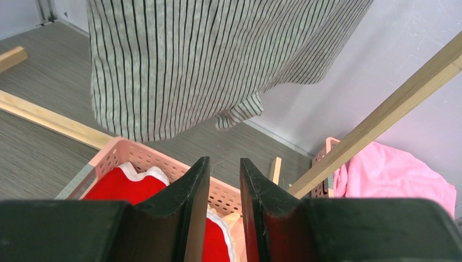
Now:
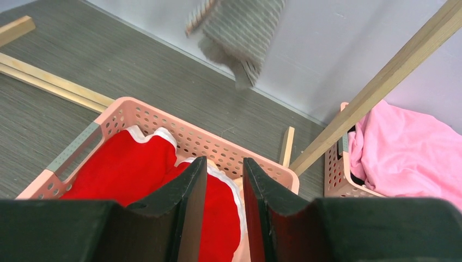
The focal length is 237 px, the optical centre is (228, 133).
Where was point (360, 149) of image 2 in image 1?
[344, 186]
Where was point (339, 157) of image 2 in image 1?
[325, 193]
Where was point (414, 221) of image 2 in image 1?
on the gripper
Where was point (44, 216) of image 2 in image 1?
on the gripper
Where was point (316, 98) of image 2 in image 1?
[303, 131]
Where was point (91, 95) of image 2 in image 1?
[84, 131]
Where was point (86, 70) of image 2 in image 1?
[79, 102]
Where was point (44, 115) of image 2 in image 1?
[35, 151]
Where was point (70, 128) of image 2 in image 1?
[61, 164]
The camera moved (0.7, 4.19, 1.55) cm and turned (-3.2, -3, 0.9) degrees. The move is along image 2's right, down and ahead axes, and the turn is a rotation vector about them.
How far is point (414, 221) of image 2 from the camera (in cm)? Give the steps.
Same point in image 1: it moves with the camera, so can't triangulate
Depth by eye ≈ 3.2 cm
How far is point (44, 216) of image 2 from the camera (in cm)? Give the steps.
Same point in image 1: it moves with the camera, so can't triangulate
Depth by eye ≈ 3.2 cm
